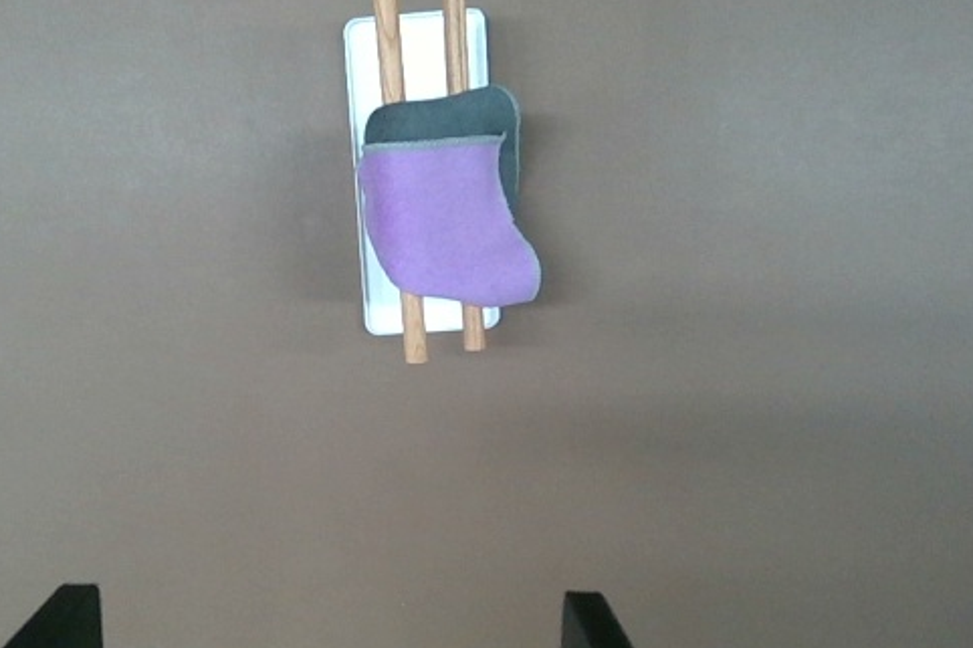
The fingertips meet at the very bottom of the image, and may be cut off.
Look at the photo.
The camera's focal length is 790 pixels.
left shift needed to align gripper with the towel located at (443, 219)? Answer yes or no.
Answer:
No.
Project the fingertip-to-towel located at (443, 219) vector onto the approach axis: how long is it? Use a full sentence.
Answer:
Ignoring sideways offset, the towel located at (443, 219) is ahead of the fingertips along the gripper's axis by 33.6 centimetres.
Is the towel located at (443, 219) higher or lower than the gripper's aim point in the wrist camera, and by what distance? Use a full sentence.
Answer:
To bring the jaws onto the towel located at (443, 219) vertically in the wrist view, the gripper should travel 10.9 centimetres up.
